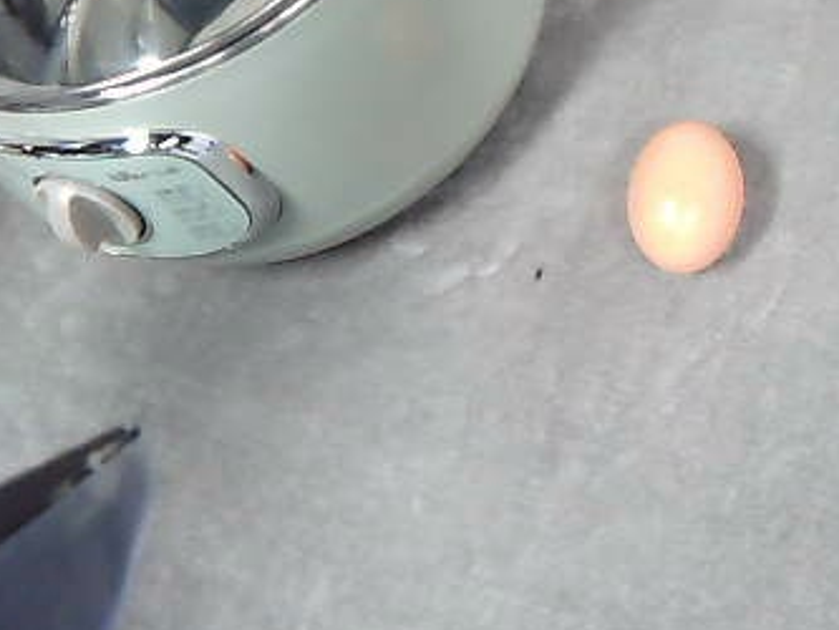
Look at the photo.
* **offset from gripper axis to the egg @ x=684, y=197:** Right by 0.043 meters / down by 0.059 meters
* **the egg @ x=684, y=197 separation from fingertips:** 0.273 meters
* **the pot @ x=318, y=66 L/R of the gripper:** Left
